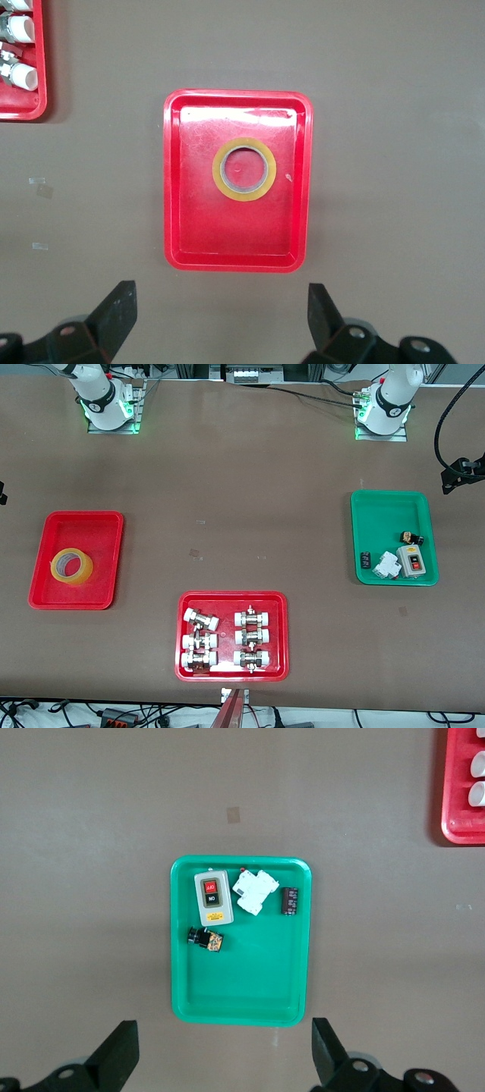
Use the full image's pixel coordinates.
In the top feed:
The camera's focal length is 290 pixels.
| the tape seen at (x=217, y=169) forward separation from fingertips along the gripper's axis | 0.350 m |
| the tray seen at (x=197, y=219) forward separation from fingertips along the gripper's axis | 0.401 m |
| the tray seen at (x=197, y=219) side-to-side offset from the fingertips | left: 0.076 m |
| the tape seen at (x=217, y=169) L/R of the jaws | left |
